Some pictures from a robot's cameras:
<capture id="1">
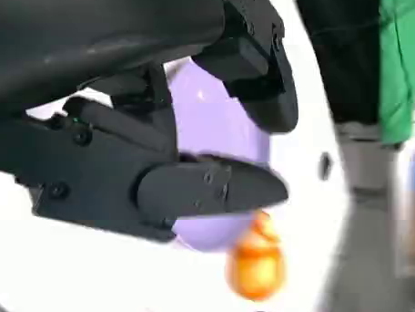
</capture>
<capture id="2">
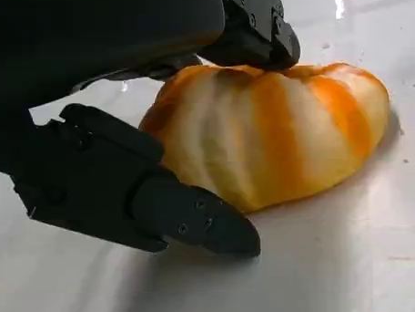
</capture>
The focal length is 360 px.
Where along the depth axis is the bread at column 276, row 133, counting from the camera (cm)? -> 12.8
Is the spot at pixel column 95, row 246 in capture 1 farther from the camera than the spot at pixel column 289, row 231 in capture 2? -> Yep.
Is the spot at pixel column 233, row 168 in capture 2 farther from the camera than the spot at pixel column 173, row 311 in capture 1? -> Nope.
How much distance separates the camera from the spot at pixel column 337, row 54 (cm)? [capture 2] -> 20.7
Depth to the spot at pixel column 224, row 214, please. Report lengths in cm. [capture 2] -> 11.1
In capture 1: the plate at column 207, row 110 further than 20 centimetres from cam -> Yep.
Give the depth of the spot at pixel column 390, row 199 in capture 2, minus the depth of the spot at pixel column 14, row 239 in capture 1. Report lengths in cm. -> -10.6
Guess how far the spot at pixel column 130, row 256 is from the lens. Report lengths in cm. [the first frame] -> 31.0
